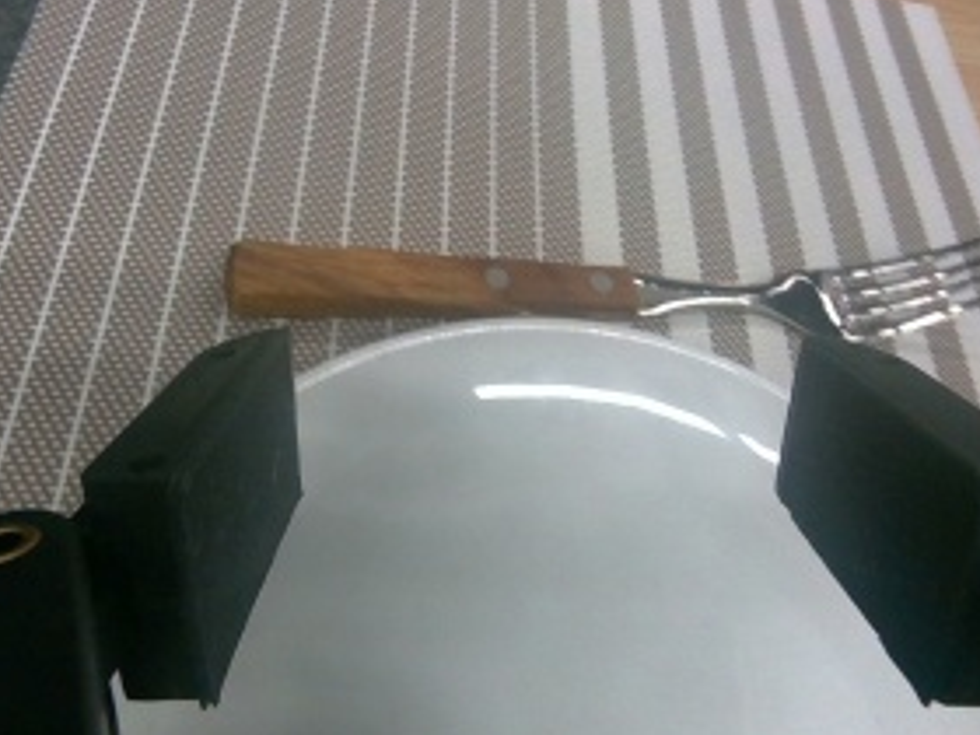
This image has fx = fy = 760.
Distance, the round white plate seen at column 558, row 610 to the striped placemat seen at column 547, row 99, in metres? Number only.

0.149

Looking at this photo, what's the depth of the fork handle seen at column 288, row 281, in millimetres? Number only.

168

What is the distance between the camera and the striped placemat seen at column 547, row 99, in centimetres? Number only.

23.0

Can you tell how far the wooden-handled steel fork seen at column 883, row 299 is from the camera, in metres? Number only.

0.219

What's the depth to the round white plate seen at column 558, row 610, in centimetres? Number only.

15.8

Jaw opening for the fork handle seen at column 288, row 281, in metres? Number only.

0.013

